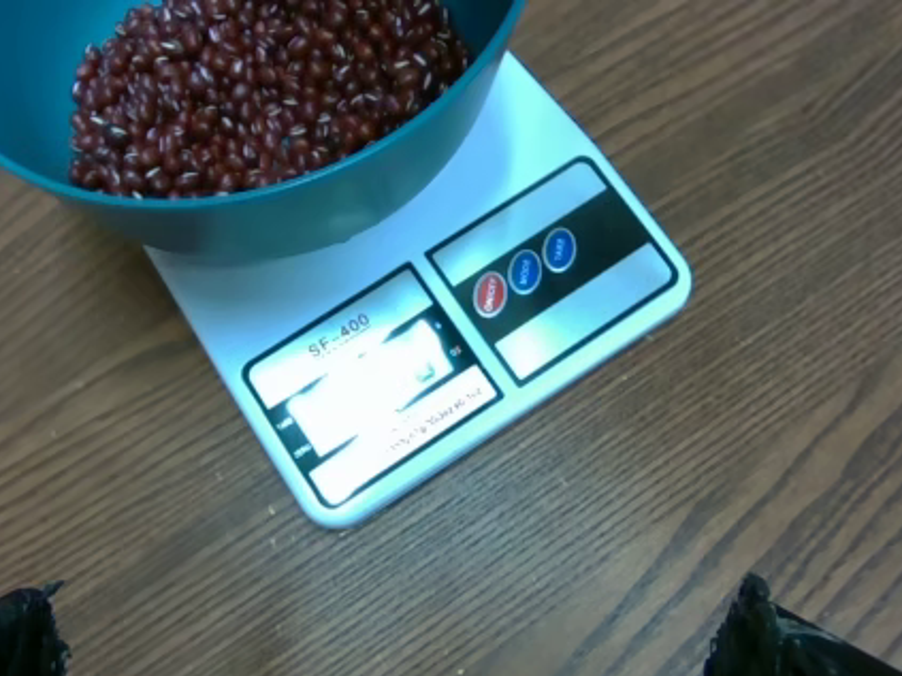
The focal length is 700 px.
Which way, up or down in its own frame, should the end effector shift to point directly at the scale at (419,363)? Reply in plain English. You'd move down.
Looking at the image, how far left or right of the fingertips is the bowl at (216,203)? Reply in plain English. 40 mm to the left, approximately.
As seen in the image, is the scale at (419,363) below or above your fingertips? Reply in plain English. In the image, the scale at (419,363) is above the fingertips.
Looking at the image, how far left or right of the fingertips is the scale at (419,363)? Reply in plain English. 7 mm to the right, approximately.
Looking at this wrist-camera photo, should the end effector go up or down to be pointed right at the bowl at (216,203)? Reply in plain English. The gripper should go up.
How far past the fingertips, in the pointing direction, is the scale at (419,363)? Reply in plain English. 138 mm ahead.
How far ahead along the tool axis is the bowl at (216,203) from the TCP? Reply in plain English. Approximately 86 mm.
